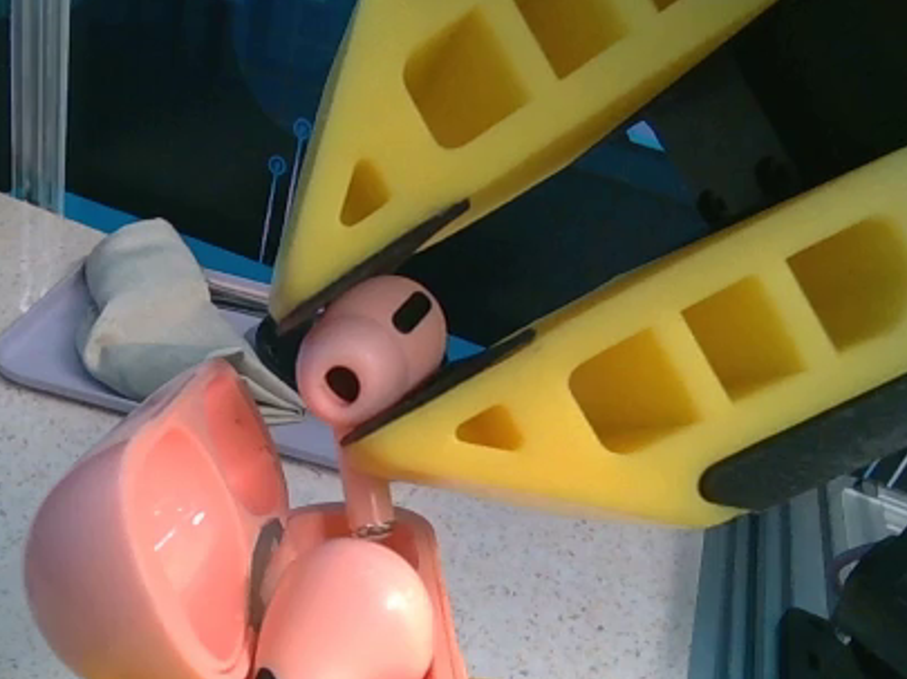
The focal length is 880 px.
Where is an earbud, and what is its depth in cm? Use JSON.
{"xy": [346, 635], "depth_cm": 7.3}
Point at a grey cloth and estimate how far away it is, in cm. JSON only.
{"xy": [151, 326], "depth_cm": 62.7}
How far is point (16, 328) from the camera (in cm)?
63.4
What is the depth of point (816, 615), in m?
0.55
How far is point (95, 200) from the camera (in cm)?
89.3
